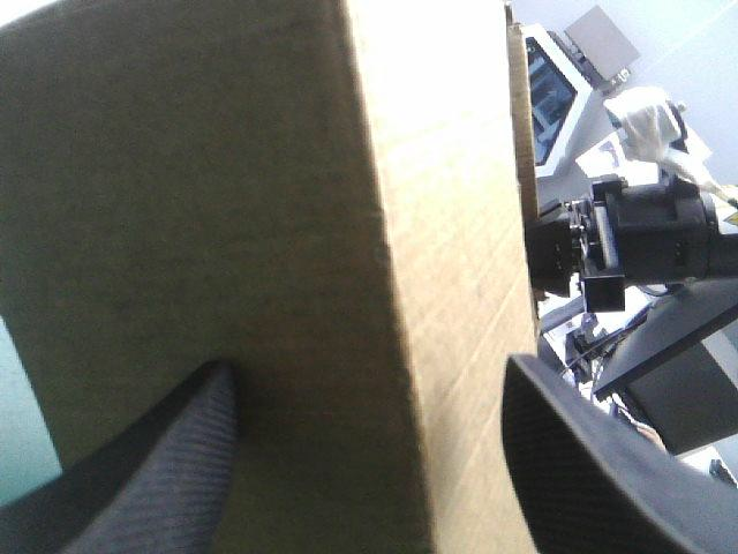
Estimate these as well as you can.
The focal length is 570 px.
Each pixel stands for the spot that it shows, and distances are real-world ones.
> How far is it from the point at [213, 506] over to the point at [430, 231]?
6.7 cm
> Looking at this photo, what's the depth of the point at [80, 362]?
13.5 cm
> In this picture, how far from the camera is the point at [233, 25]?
9.6 cm
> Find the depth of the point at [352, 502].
11.7 cm
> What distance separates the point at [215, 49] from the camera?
9.8 cm
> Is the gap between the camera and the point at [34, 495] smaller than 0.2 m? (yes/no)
Yes
